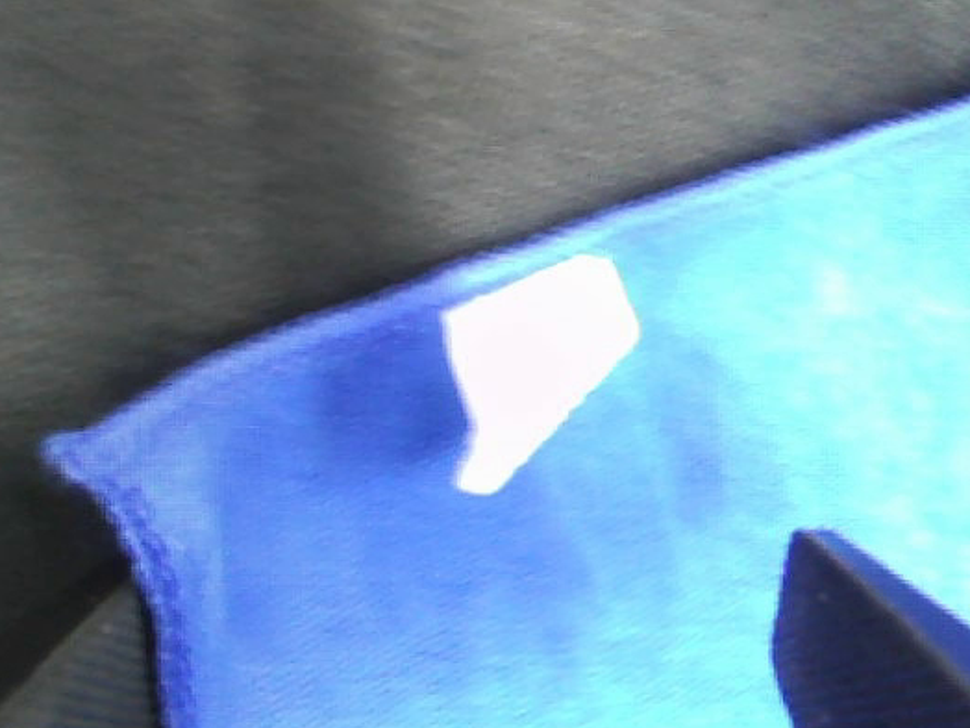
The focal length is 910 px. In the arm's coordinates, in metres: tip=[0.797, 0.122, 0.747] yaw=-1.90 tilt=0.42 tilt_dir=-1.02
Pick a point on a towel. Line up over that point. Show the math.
Towel: at (832, 323)
Going straight down, the gripper lands at: (466, 568)
Error right in the image: about 0.062 m
Error up in the image: about 0.037 m
Image right, in the arm's axes = (cos(yaw), sin(yaw)) = (cos(-1.90), sin(-1.90)) = (-0.323, -0.946)
Image up, in the arm's axes = (-sin(yaw), cos(yaw)) = (0.946, -0.323)
Move = error right * image right + error up * image up = 0.062 * (-0.323, -0.946) + 0.037 * (0.946, -0.323) = (0.015, -0.071) m
Goal = tip + move = (0.797, 0.122) + (0.015, -0.071) = (0.812, 0.051) m
Length of the move = sqrt(0.015^2 + (-0.071)^2) = 0.073 m
Lined up already (within 0.02 m)? 0.073 >= 0.02, so no
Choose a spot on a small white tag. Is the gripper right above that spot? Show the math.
Small white tag: at (535, 369)
Going straight down, the gripper lands at: (466, 568)
Error right in the image: about 0.010 m
Error up in the image: about 0.030 m
Image right, in the arm's axes = (cos(yaw), sin(yaw)) = (cos(-1.90), sin(-1.90)) = (-0.323, -0.946)
Image up, in the arm's axes = (-sin(yaw), cos(yaw)) = (0.946, -0.323)
Move = error right * image right + error up * image up = 0.010 * (-0.323, -0.946) + 0.030 * (0.946, -0.323) = (0.025, -0.019) m
Goal = tip + move = (0.797, 0.122) + (0.025, -0.019) = (0.822, 0.103) m
Length of the move = sqrt(0.025^2 + (-0.019)^2) = 0.031 m
Lined up (within 0.02 m)? 0.031 >= 0.02, so no
